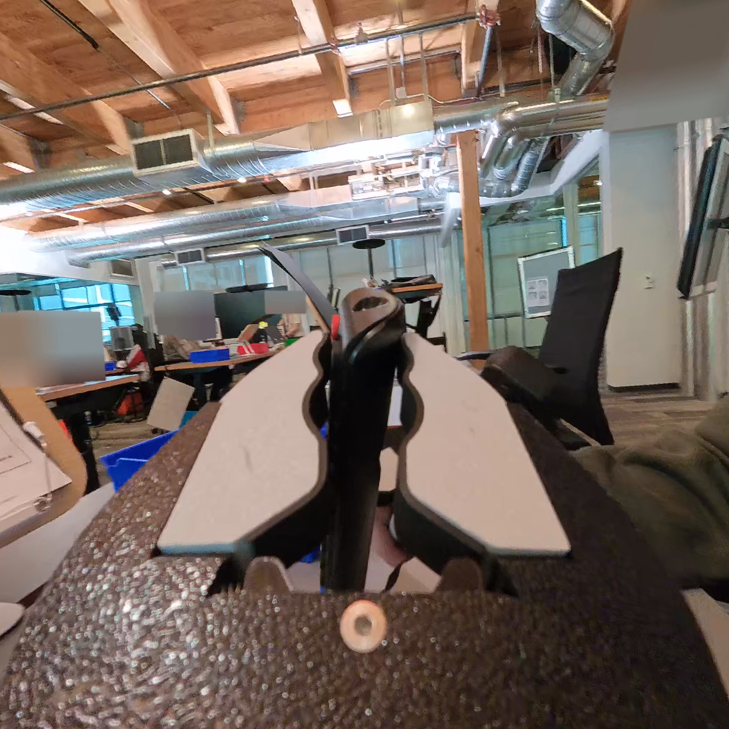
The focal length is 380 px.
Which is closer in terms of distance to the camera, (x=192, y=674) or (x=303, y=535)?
(x=192, y=674)

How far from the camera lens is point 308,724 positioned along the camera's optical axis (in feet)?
0.134

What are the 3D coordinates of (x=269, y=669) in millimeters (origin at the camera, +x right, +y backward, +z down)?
(-11, -45, 37)

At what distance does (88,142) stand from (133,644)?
601.8 centimetres

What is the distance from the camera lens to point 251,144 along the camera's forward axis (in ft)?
11.771

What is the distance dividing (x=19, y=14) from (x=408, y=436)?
458.8cm

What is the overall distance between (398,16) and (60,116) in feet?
10.243

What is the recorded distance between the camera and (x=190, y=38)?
321.6 cm

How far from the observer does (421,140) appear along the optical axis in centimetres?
356.4

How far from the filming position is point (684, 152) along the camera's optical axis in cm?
317.5

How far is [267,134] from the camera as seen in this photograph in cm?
358.9

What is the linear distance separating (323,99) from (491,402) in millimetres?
4847

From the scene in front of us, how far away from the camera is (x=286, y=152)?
11.899 feet

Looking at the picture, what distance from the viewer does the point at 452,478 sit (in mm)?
73

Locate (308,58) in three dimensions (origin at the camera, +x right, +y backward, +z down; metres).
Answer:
(-0.516, -3.575, -2.871)

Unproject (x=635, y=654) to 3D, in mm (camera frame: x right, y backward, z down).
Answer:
(36, -49, 38)

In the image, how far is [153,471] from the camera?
7.5cm

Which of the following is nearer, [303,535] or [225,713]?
[225,713]

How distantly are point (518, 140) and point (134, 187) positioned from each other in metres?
3.844

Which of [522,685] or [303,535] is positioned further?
[303,535]

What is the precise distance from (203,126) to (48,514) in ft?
16.500
